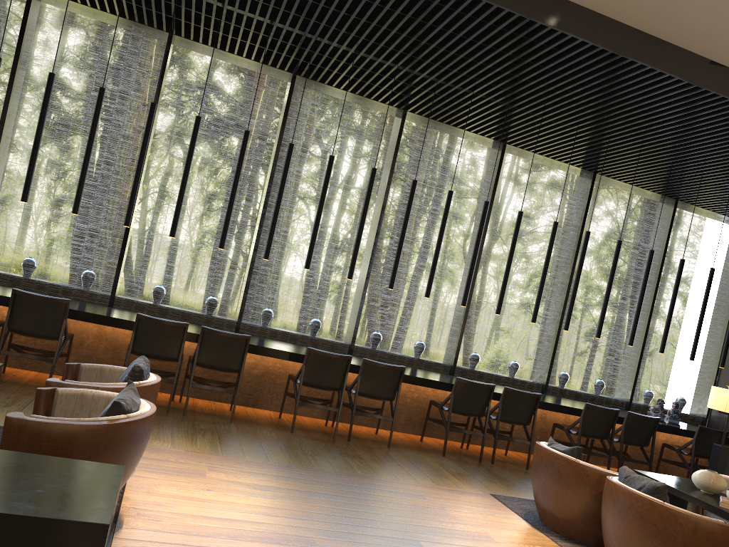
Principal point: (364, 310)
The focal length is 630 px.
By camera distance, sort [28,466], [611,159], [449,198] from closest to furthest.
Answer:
[28,466], [449,198], [611,159]

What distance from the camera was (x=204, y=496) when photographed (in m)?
3.81

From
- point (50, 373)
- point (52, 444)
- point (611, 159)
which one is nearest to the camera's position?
point (52, 444)

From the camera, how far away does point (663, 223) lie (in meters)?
9.58

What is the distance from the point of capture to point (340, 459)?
540cm

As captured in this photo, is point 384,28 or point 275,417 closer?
point 384,28

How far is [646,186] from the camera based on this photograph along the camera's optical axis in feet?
30.3

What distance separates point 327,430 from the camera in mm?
6463

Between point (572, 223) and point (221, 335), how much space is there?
5.85 metres

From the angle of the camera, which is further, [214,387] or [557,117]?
[557,117]

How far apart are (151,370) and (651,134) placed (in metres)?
6.03

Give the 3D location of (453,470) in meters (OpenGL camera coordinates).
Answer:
(0.85, -1.51, -5.96)

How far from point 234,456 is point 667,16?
4.94 m

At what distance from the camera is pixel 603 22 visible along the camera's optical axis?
5347 millimetres

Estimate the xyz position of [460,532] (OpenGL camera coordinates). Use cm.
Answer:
(64, -148, -420)

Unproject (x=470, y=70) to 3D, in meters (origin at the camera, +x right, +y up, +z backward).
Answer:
(1.09, 2.47, -6.48)

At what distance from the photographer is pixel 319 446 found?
224 inches

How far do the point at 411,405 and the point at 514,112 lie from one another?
143 inches

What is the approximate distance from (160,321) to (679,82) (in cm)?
517

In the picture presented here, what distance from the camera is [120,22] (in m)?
7.27

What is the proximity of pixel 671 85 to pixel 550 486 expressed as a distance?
12.7 ft

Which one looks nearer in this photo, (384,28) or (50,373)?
(50,373)

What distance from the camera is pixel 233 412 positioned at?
5856 mm
